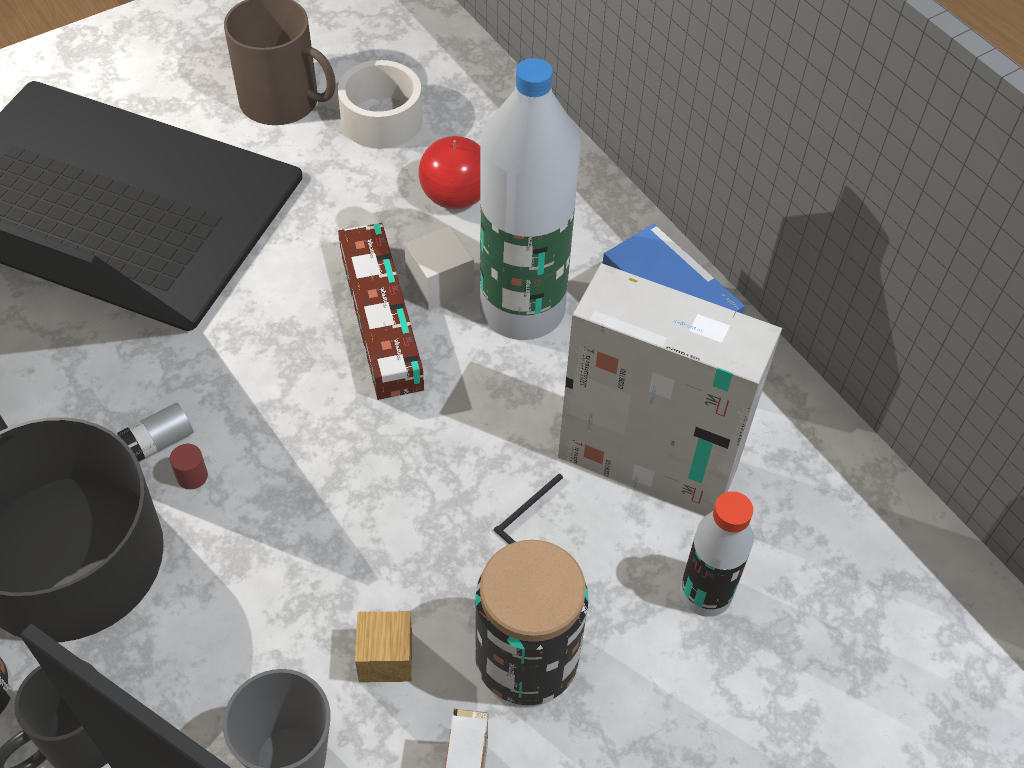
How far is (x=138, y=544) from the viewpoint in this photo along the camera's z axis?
3.496 feet

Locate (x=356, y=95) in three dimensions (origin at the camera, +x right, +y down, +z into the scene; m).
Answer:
(-0.178, -0.331, 1.467)

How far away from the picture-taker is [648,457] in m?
1.14

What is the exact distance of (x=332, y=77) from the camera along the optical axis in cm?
140.8

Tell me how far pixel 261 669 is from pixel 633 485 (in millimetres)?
372

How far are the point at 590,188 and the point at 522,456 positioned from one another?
1.174 feet

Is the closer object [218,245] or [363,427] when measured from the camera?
[363,427]

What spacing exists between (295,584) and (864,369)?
56.1 cm

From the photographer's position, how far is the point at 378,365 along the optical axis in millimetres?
1218

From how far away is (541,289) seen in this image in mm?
1227

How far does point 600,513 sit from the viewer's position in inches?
46.24

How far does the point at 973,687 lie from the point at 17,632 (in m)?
0.81

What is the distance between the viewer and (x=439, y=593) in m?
1.12

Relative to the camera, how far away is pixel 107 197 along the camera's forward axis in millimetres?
1369

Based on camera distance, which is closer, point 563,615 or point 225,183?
point 563,615

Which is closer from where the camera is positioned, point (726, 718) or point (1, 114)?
point (726, 718)

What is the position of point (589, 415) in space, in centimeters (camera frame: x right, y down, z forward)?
(6.9, 2.8, 113.1)
